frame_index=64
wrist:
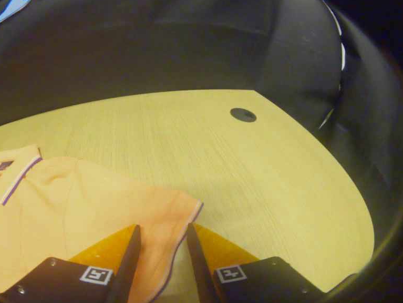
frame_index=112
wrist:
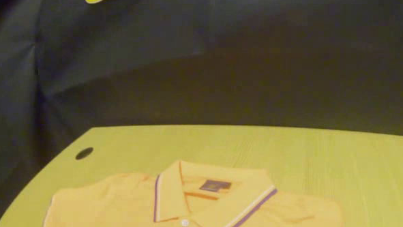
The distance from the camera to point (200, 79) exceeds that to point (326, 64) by 111 mm.
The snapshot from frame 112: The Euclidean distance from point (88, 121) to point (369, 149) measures 730 mm.
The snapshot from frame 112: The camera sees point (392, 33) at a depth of 227 mm.
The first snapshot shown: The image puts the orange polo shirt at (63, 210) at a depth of 119 mm.
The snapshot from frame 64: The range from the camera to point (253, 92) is 412 mm.
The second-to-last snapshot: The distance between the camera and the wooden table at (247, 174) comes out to 200 mm.
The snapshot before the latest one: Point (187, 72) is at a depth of 333 mm.
